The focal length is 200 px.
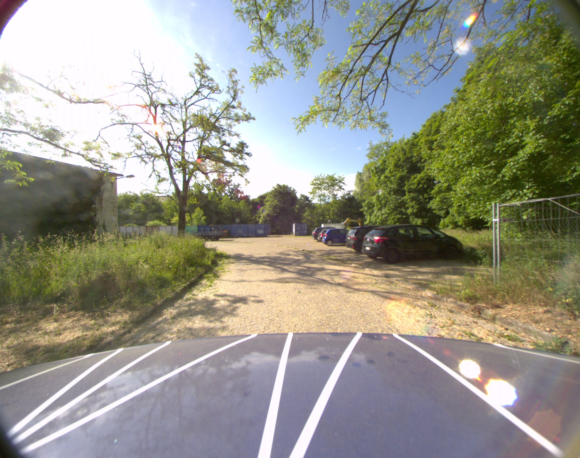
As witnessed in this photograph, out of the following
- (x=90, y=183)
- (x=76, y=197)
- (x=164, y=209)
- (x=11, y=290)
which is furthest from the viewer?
(x=164, y=209)

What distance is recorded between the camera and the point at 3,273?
4327 millimetres

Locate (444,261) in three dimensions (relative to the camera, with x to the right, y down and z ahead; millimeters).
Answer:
(6822, 1332, 9060)

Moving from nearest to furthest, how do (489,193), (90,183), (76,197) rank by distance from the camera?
1. (489,193)
2. (76,197)
3. (90,183)

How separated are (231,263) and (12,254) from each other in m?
6.95

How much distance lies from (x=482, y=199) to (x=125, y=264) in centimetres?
1914

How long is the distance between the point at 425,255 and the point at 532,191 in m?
8.29

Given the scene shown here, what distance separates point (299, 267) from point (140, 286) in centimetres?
556

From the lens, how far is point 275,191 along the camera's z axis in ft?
176

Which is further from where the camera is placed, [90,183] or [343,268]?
[90,183]

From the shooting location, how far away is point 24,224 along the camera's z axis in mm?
9499

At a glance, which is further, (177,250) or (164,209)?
(164,209)

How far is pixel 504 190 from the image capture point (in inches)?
446

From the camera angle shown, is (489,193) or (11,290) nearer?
(11,290)

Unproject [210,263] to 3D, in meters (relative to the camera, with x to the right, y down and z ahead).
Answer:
(-3.72, 1.47, 9.38)

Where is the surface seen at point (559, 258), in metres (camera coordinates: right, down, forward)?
(7.75, 0.78, 5.89)

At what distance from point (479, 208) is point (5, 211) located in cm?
2374

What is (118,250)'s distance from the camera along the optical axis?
6673mm

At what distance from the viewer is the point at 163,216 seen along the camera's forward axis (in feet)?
183

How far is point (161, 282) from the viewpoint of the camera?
212 inches

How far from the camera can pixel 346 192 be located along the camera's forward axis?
174 feet

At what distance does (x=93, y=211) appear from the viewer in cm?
1289

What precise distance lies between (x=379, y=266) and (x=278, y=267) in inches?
173
